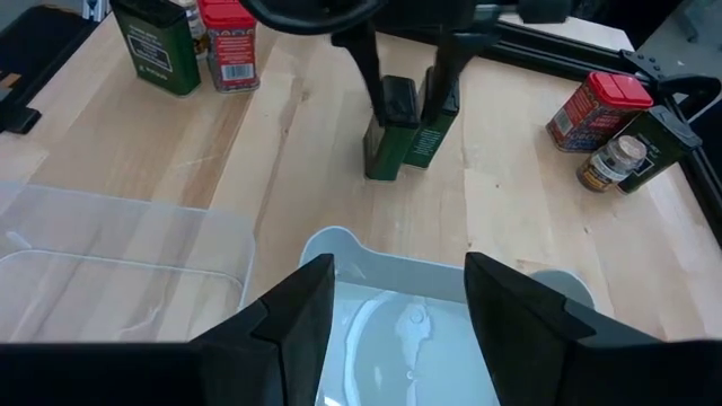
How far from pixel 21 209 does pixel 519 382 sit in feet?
1.181

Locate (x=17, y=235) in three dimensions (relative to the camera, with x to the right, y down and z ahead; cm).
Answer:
(-25.6, 2.3, 26.8)

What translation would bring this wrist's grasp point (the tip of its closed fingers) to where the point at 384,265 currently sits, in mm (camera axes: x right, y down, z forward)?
(5, 27, 161)

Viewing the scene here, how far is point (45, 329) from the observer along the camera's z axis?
240 millimetres

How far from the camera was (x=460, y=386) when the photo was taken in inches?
10.72

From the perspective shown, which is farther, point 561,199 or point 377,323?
point 561,199

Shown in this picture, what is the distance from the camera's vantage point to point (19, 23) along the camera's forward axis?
0.374 meters

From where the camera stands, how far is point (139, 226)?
0.290 metres

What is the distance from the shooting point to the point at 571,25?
0.608 m

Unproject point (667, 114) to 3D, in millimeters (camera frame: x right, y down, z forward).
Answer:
(314, -93, 374)

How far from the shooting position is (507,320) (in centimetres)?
7.8

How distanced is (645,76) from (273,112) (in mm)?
538

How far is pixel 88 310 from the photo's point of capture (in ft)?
0.824

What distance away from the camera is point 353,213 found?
1.098ft

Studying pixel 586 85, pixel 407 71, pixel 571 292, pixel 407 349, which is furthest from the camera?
pixel 407 71

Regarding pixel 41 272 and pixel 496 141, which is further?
pixel 496 141

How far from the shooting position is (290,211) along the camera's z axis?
323 millimetres

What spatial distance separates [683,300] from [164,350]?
46.9 centimetres

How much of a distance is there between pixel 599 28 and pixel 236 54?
616mm

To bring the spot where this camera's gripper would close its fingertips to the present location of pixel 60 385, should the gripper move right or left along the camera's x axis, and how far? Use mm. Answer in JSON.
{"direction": "left", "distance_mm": 41}

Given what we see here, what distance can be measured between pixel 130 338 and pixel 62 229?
0.105 m

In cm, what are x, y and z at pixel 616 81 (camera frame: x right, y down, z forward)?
(27.4, -13.3, 39.2)

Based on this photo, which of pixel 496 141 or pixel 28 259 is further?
pixel 496 141

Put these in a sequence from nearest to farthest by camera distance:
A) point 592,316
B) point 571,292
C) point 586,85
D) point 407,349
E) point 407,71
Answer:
point 592,316 → point 571,292 → point 407,349 → point 586,85 → point 407,71

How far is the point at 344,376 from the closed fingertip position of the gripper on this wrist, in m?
0.186

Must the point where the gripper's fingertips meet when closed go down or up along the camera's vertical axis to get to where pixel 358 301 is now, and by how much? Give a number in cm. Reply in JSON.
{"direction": "down", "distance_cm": 5.9}

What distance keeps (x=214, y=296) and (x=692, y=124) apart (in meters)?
0.657
